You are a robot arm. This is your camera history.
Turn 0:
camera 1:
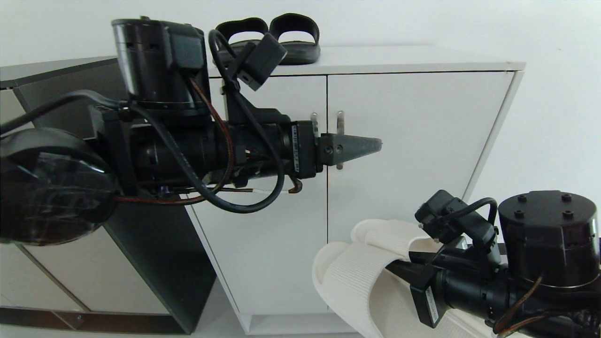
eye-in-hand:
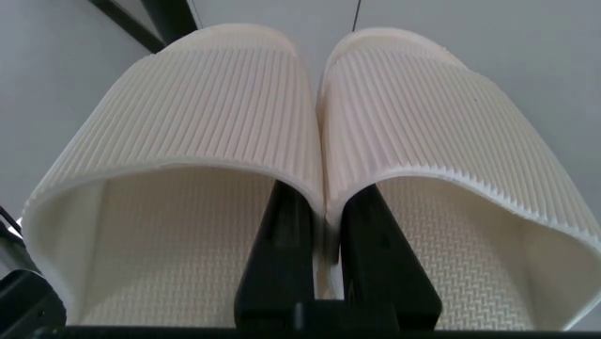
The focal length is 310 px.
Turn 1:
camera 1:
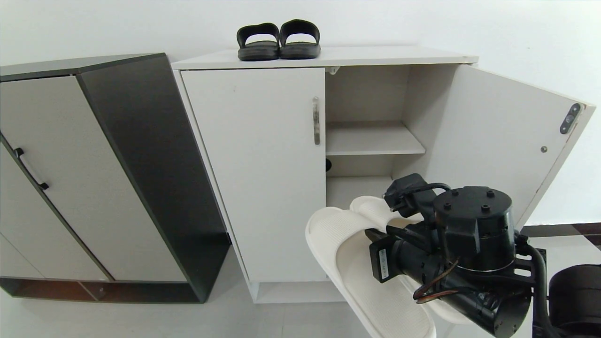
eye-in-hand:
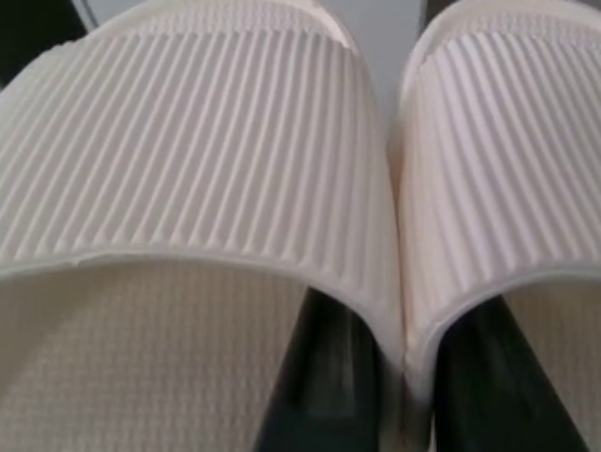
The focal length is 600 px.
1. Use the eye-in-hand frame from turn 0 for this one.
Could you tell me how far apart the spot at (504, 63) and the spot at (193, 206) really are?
43.3 centimetres
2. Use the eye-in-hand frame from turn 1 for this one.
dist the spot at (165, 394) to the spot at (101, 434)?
1.7 centimetres
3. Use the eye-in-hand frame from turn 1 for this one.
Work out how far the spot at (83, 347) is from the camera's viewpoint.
15.6 centimetres
